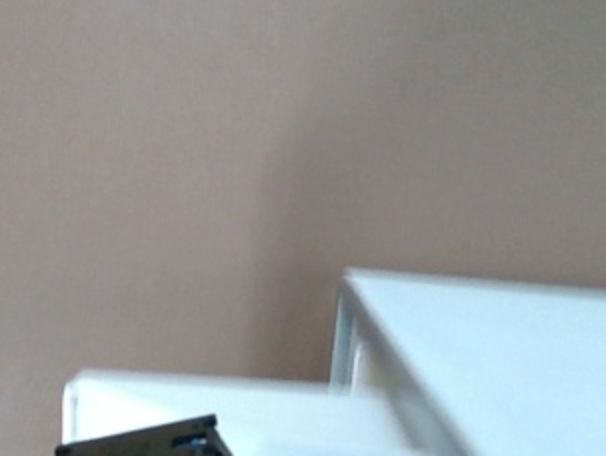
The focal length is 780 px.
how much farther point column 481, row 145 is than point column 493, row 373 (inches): 5.2
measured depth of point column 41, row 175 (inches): 14.7
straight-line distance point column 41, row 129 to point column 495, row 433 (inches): 10.4
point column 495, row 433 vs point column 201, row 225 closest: point column 495, row 433
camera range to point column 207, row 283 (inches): 15.1
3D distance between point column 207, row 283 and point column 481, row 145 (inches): 5.8
